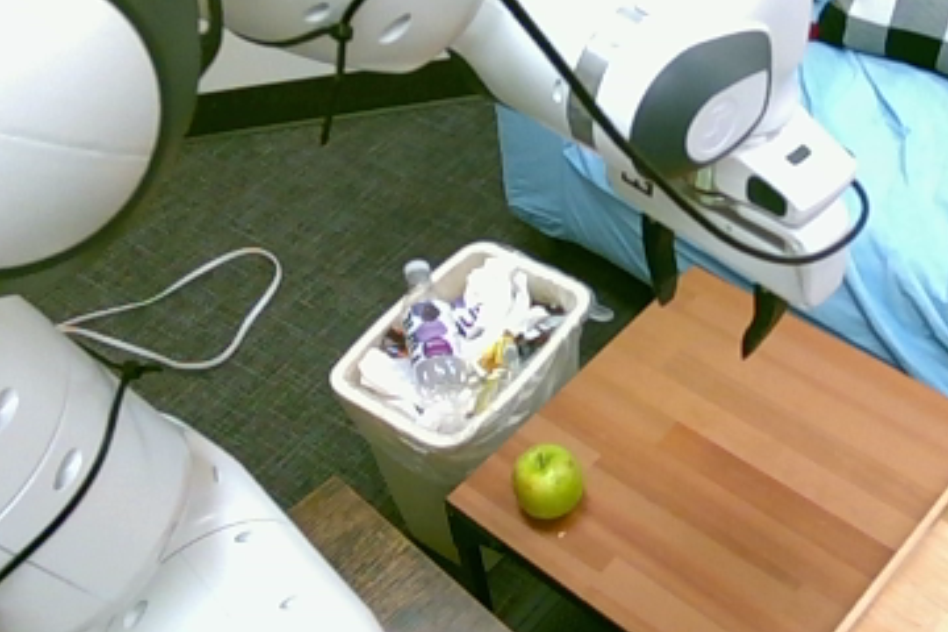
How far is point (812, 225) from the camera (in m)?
0.687
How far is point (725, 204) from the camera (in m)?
0.743
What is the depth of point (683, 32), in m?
0.569
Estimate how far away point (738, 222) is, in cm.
74.0
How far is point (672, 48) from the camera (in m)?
0.565
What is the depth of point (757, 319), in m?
0.798
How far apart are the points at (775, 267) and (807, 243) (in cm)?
4.9
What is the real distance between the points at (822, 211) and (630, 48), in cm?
19.4
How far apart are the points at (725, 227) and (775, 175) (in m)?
0.090
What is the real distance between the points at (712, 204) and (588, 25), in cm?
20.2
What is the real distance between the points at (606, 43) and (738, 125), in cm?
9.2
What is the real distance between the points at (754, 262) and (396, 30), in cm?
41.2
